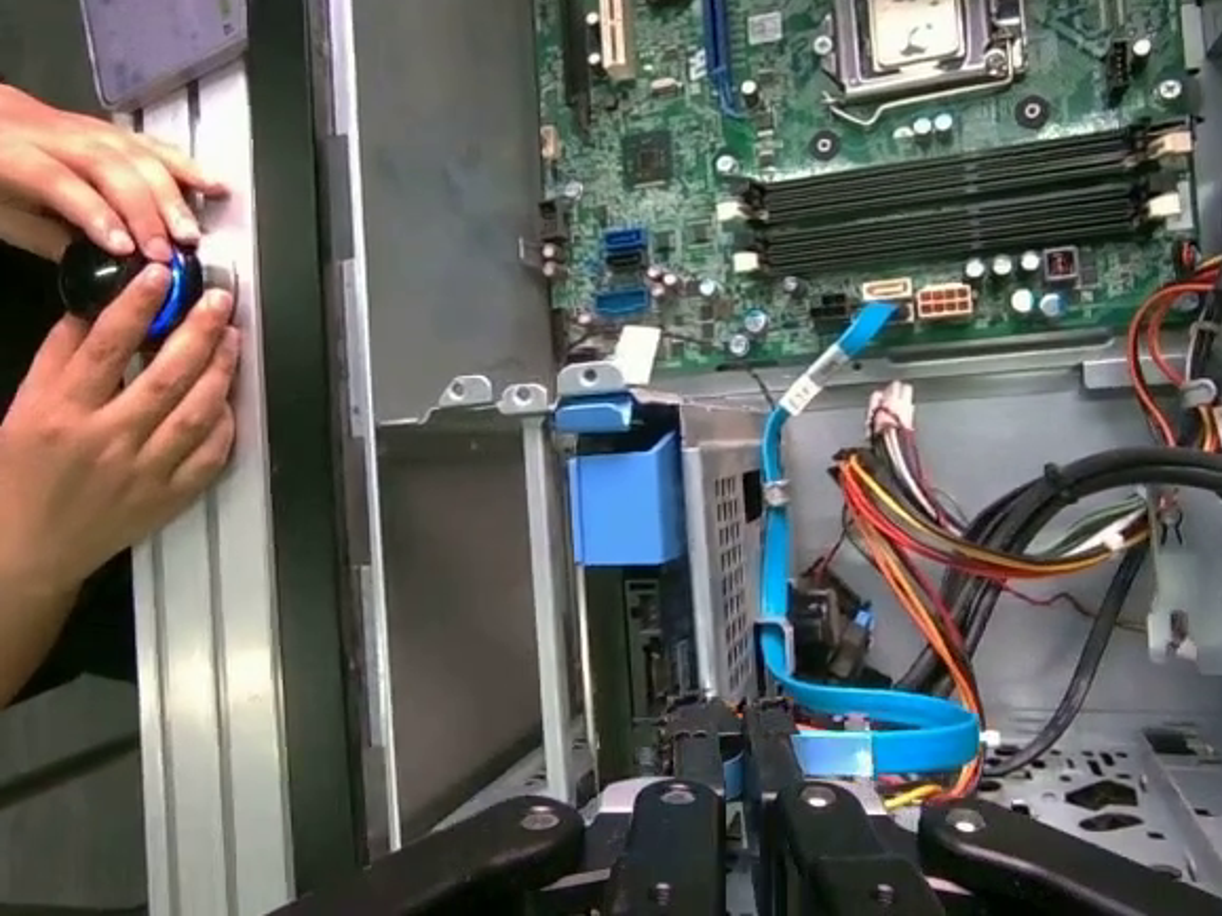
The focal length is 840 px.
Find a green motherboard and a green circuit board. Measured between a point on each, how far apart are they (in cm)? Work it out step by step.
Green motherboard: at (813, 108), depth ≈ 32.9 cm
Green circuit board: at (655, 157), depth ≈ 34.8 cm
Gap across the image ≈ 6.4 cm
Depth gap = 34.8 - 32.9 = 1.9 cm
Straight-line distance = sqrt(gap across the image^2 + depth gap^2) = sqrt(6.4^2 + 1.9^2) = 6.7 cm
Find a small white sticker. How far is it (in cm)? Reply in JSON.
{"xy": [762, 28], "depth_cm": 33.5}
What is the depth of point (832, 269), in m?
0.323
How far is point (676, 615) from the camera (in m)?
0.204
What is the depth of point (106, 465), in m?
0.406
